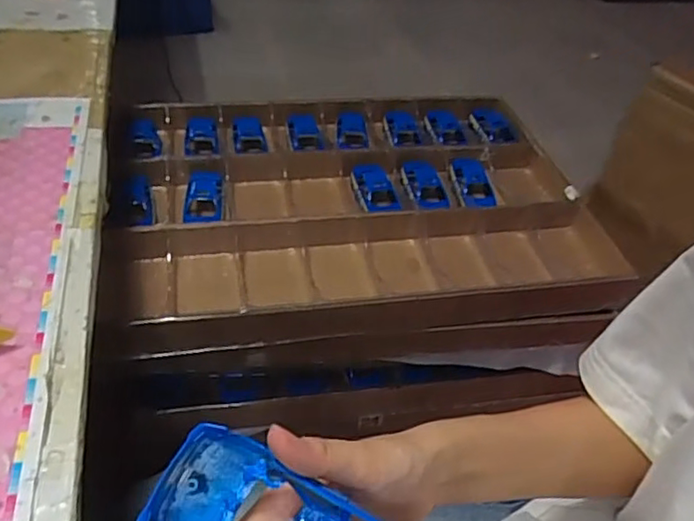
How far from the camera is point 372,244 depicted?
2.659 ft

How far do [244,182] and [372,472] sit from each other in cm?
67.7

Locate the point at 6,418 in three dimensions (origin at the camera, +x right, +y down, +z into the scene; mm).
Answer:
(-207, 96, 368)

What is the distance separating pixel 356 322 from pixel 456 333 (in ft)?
0.444

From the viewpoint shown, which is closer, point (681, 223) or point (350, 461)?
point (350, 461)

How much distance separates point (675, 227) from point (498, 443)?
3.071 feet

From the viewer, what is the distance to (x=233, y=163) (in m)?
0.854

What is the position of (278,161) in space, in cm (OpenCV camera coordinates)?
(-9.9, -14.3, 87.2)

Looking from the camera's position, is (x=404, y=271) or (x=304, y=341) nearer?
(x=304, y=341)

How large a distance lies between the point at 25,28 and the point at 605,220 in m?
0.989

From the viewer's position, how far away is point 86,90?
26.20 inches

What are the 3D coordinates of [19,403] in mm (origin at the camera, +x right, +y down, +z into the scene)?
(-204, 89, 377)

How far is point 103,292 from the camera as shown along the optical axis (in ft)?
2.390

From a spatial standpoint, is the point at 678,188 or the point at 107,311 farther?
the point at 678,188

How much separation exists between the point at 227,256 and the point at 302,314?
6.27 inches

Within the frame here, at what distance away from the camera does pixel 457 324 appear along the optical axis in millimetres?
730

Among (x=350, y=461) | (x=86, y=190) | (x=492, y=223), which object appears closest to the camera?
(x=350, y=461)

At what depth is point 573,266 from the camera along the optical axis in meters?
0.829

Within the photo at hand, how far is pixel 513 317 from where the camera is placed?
74.6 centimetres

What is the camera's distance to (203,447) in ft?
0.823

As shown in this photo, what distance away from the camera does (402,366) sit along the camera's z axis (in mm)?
789

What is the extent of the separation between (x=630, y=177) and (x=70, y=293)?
37.13 inches

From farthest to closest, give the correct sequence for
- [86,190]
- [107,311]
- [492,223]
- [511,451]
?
1. [492,223]
2. [107,311]
3. [86,190]
4. [511,451]
